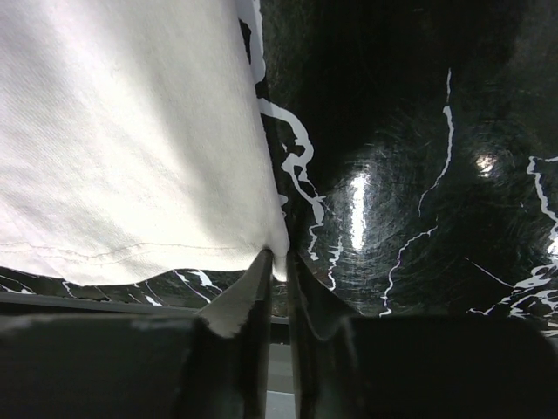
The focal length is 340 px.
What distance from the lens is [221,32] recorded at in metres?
0.081

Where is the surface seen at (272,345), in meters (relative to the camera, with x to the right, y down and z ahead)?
(-0.007, 0.093, 0.240)

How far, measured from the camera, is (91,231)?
0.137 metres

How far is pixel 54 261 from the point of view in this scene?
6.17 inches

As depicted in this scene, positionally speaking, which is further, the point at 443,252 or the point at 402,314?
the point at 402,314

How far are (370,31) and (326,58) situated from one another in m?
0.012

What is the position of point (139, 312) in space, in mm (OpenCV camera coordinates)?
(-100, 69, 237)

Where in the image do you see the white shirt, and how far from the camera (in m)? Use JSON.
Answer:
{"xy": [123, 148], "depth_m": 0.111}

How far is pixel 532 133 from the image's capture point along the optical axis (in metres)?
0.092

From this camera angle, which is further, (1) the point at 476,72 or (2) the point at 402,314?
(2) the point at 402,314

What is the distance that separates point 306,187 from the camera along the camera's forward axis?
0.120 m

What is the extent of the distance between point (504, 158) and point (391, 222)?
4.2 cm

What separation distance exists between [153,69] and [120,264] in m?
0.095

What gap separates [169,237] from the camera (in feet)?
0.466

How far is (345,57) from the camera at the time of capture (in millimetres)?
84

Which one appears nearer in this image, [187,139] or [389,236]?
[187,139]

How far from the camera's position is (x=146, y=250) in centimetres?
14.9

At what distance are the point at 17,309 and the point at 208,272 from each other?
209 mm
